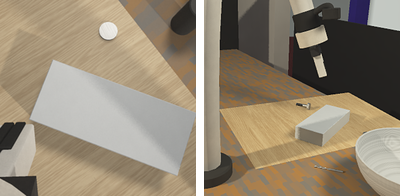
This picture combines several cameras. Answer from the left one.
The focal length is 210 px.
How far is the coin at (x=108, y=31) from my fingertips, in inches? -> approx. 7.1 in
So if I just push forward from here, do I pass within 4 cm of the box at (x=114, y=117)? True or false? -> false
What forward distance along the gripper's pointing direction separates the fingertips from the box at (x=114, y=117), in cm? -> approx. 8.0 cm
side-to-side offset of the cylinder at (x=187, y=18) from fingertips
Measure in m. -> 0.159 m right
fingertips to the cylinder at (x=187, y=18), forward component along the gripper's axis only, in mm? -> approx. 116 mm
